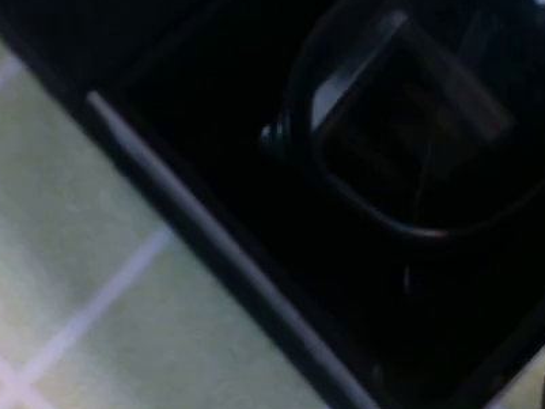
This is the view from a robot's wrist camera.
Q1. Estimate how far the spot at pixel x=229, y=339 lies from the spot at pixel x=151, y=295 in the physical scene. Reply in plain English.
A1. The spot at pixel x=229, y=339 lies at a distance from the spot at pixel x=151, y=295 of about 1.5 centimeters.

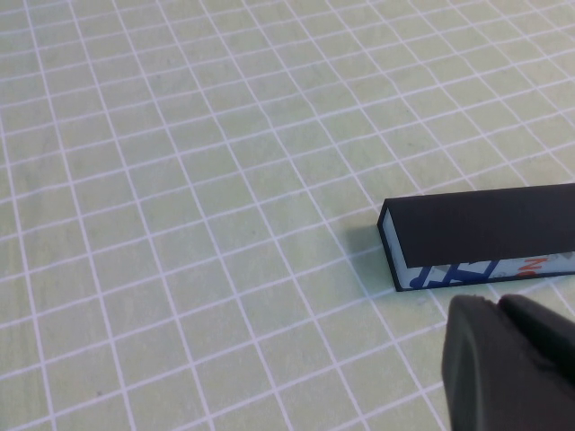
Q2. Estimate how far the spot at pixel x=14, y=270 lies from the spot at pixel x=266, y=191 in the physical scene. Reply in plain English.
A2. The spot at pixel x=14, y=270 lies at a distance from the spot at pixel x=266, y=191 of about 21.2 centimeters.

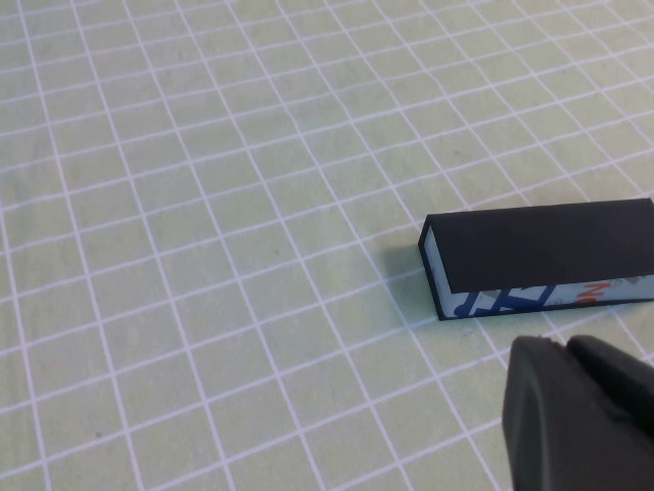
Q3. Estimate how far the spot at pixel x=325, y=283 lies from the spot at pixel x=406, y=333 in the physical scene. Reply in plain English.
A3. The spot at pixel x=325, y=283 lies at a distance from the spot at pixel x=406, y=333 of about 6.7 centimeters.

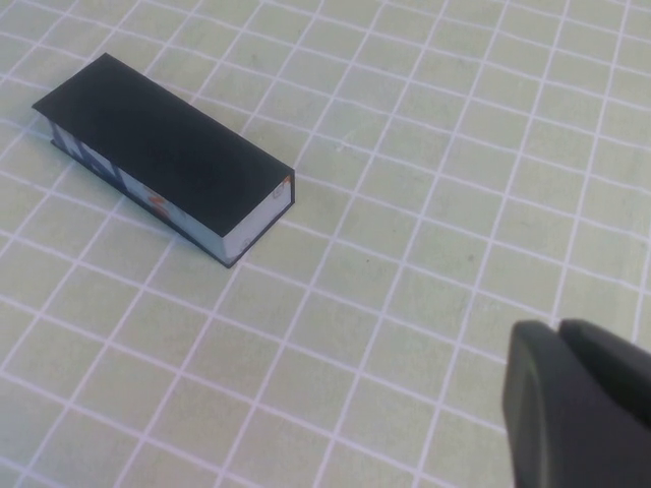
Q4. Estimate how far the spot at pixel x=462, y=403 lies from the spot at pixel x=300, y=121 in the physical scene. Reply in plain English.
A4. The spot at pixel x=462, y=403 lies at a distance from the spot at pixel x=300, y=121 of about 22.7 centimeters.

